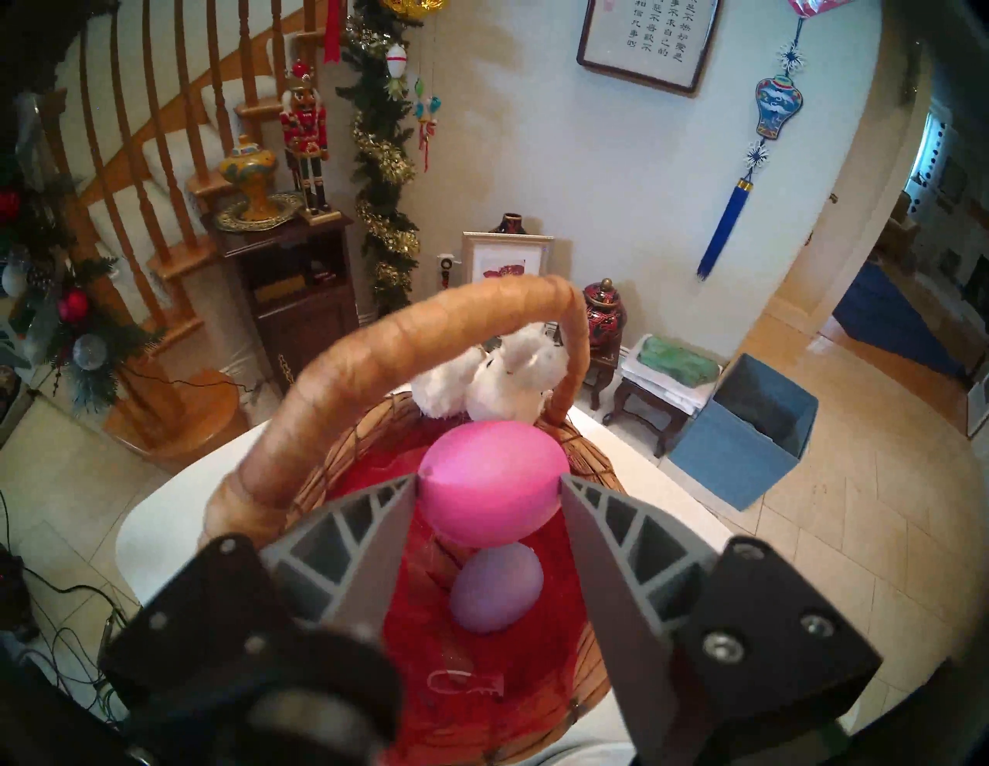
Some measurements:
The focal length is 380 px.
Input: What is the distance between the arched handle at pixel x=374, y=348 and the pink easter egg at pixel x=492, y=481, measured point to point? I need it in centimeters. Return JSON.
Output: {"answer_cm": 5.7}
Input: closest to cam between the blue square box and the arched handle? Return JSON.
Output: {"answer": "arched handle"}
Input: How wide must the gripper open to fit around the purple egg at pixel x=494, y=594? I need it in centimeters. Return JSON.
Output: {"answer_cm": 5.2}
